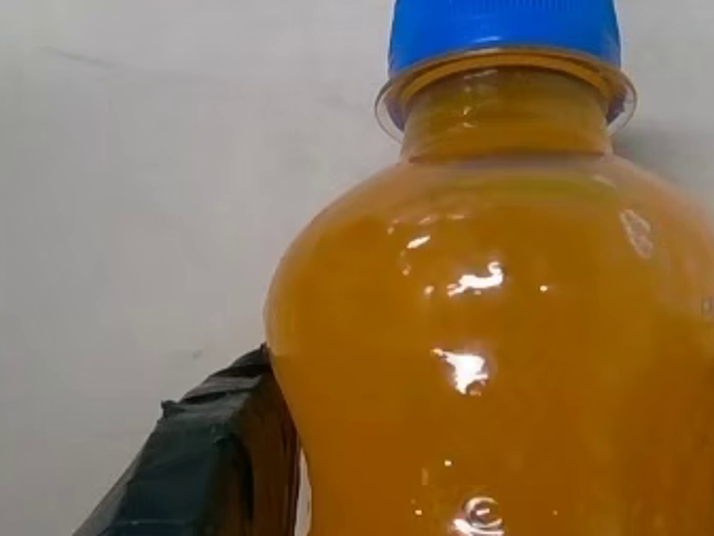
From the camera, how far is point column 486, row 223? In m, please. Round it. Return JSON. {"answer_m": 0.08}
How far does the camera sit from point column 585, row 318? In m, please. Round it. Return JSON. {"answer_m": 0.08}
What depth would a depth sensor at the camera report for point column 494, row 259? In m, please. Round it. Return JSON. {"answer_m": 0.08}
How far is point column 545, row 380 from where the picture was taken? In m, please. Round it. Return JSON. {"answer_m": 0.07}
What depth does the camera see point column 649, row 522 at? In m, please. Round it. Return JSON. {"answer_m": 0.07}
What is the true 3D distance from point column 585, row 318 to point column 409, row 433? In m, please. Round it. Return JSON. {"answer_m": 0.02}
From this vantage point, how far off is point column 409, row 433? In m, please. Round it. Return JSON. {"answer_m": 0.08}
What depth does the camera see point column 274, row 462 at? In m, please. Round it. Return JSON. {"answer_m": 0.08}
